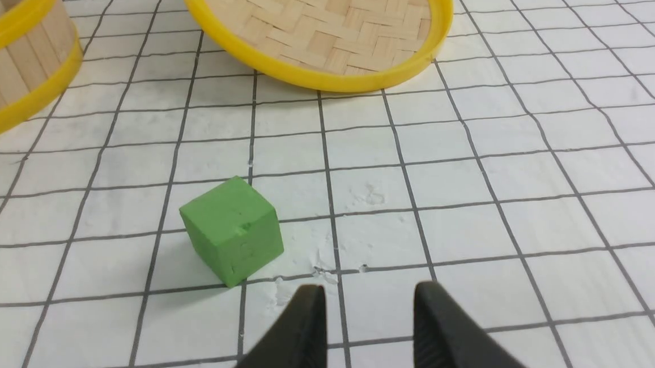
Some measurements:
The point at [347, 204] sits 12 inches from the camera.
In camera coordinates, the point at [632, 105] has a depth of 14 inches.
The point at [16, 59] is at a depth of 14 inches.
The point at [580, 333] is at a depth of 9 inches.
